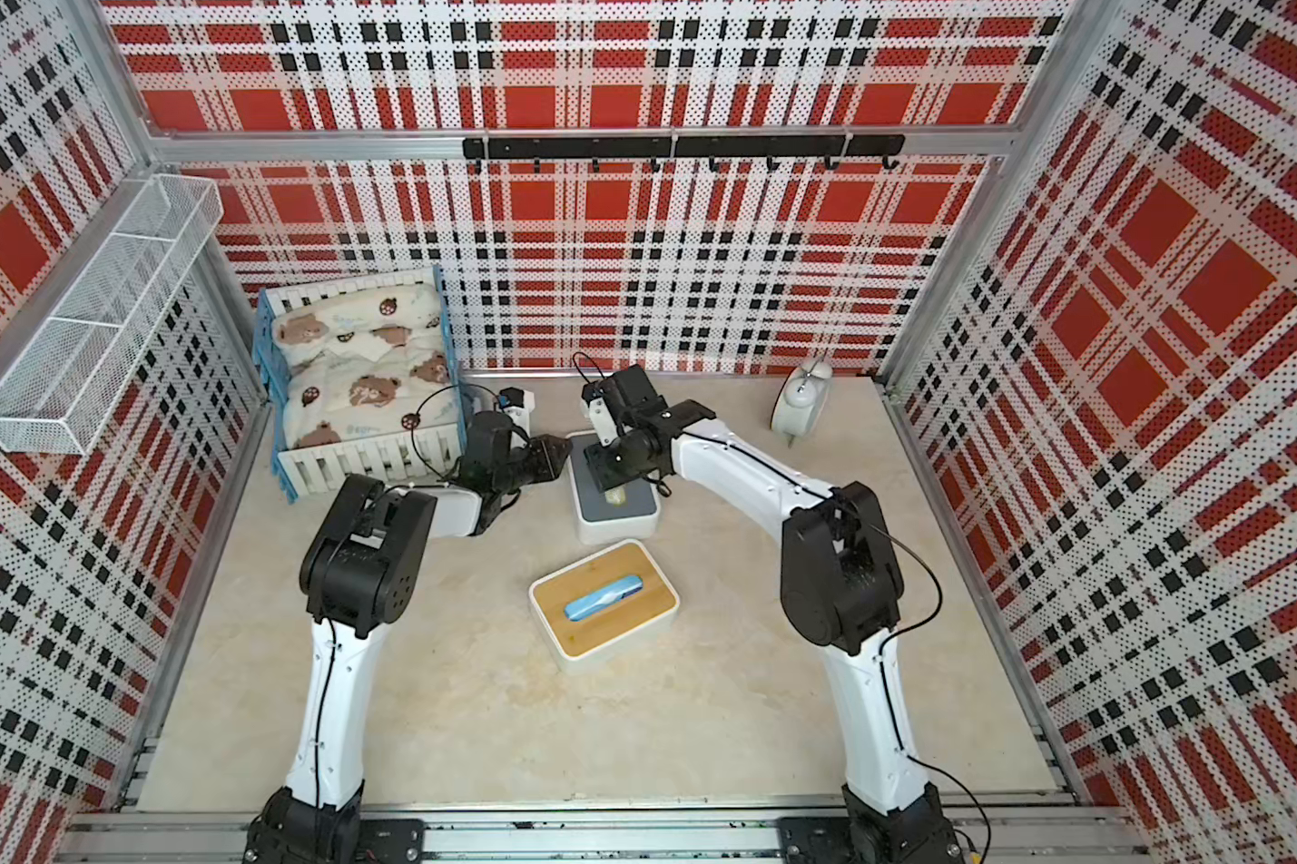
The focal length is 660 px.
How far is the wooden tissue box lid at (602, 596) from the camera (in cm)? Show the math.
Endpoints: (544, 623), (659, 569)
True size ≈ 17.9 cm
Size in the image = sqrt((659 - 544)^2 + (623 - 569)^2) = 127 px
Depth = focal length * true size / size in the image = 660 * 17.9 / 127 = 93.0 cm
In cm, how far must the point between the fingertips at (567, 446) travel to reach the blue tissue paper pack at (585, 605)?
26.9
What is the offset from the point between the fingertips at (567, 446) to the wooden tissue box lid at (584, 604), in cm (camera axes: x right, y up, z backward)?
1.9, -21.2, 16.3
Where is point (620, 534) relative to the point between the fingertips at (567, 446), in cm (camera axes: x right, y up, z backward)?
7.7, -13.0, 6.4
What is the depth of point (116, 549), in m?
0.868
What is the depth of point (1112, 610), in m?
0.795
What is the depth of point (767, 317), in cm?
119.0
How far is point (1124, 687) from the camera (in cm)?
78.1
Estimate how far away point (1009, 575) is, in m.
0.970
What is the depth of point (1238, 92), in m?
0.646
